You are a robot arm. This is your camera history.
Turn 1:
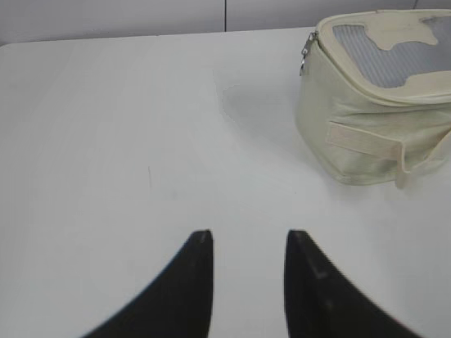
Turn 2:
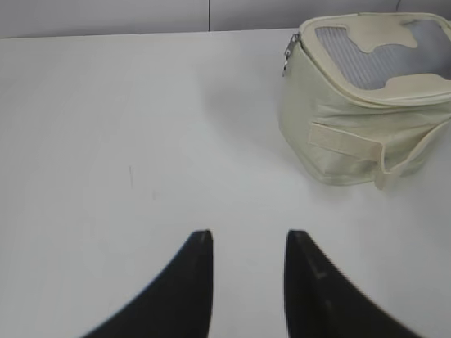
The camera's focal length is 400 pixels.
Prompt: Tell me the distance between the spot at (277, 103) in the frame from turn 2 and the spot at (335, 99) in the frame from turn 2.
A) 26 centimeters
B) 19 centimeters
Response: B) 19 centimeters

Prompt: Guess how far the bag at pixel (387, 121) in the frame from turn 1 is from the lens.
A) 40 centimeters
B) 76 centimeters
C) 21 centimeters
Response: A) 40 centimeters

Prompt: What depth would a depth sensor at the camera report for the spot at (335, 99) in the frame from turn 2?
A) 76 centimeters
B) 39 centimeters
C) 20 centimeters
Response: B) 39 centimeters

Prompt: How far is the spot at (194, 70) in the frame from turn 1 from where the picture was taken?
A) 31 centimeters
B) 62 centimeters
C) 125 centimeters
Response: B) 62 centimeters

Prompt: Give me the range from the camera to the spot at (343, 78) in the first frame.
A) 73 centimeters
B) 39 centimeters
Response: B) 39 centimeters

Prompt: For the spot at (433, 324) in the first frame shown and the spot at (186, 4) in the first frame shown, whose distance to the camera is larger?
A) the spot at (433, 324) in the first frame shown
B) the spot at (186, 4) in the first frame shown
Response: B) the spot at (186, 4) in the first frame shown

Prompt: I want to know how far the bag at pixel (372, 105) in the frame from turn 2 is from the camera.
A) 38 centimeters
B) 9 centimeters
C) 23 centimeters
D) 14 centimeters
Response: A) 38 centimeters

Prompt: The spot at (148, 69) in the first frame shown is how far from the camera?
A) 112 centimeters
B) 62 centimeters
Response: B) 62 centimeters

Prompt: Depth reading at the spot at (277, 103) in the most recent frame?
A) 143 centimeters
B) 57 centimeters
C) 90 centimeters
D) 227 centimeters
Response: B) 57 centimeters

